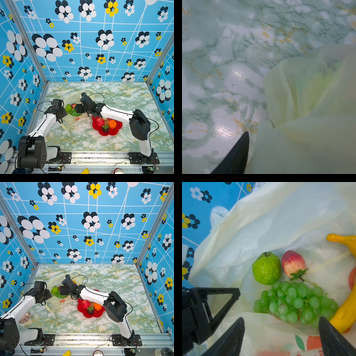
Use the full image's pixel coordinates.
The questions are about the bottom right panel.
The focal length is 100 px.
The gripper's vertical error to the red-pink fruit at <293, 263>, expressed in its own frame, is 0.005 m up.
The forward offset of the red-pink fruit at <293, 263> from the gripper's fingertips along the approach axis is 0.119 m.
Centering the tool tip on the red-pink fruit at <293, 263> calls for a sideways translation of 0.029 m to the right.
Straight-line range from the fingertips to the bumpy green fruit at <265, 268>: 0.127 m.
